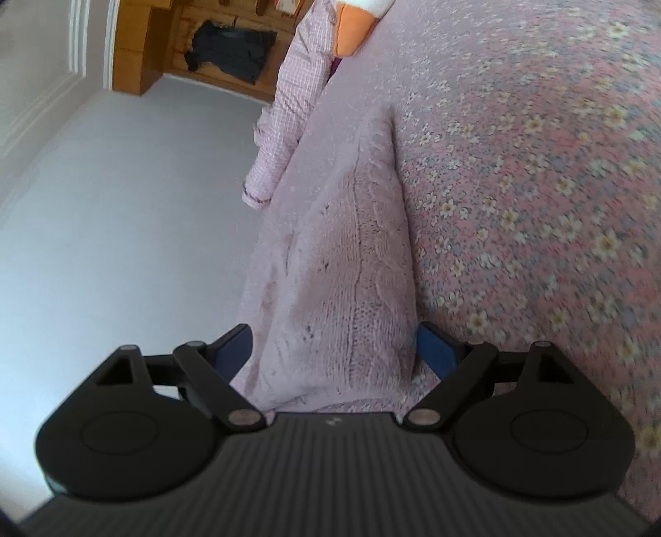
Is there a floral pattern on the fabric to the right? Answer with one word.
Yes
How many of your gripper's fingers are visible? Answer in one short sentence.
Two of my gripper's fingers are visible.
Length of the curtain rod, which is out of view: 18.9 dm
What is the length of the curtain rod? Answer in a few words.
18.9 dm
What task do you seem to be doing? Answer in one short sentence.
I seem to be handling or folding a pink knitted item on a bed.
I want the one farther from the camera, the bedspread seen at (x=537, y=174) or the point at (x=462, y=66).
Between the point at (x=462, y=66) and the bedspread seen at (x=537, y=174), the one that lies farther from the camera is the point at (x=462, y=66).
